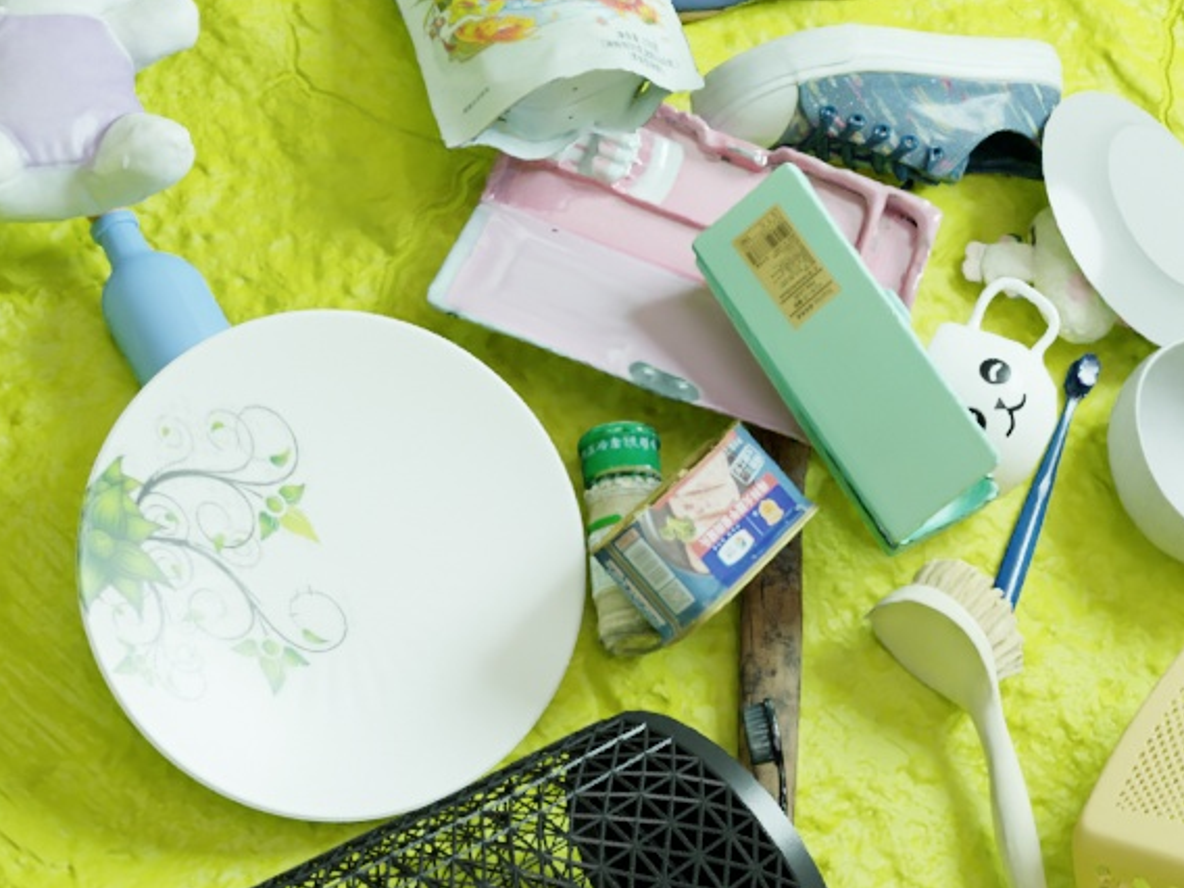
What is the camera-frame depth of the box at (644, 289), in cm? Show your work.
Edges: (508, 157), (910, 303)
Physical size across the view ≈ 22.1 cm
Size in pixels = √((910 - 508)² + (303 - 157)²) = 428 px
Focal length ≈ 1910 px
Distance = focal length · physical size / size in pixels = 1910 · 22.1 / 428 = 98.6 cm
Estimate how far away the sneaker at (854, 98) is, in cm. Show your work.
Edges: (696, 91), (1046, 121)
Physical size across the view ≈ 19.8 cm
Size in pixels = √((1046 - 696)² + (121 - 91)²) = 351 px
Distance = focal length · physical size / size in pixels = 1910 · 19.8 / 351 = 107.7 cm
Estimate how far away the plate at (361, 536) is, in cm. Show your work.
Edges: (329, 311), (329, 823)
Physical size across the view ≈ 23.2 cm
Size in pixels = 823 - 311 = 512 px
Distance = focal length · physical size / size in pixels = 1910 · 23.2 / 512 = 86.5 cm
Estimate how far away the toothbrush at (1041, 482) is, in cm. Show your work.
Edges: (1091, 353), (1003, 598)
Physical size across the view ≈ 14.0 cm
Size in pixels = √((1091 - 1003)² + (598 - 353)²) = 260 px
Distance = focal length · physical size / size in pixels = 1910 · 14.0 / 260 = 102.8 cm
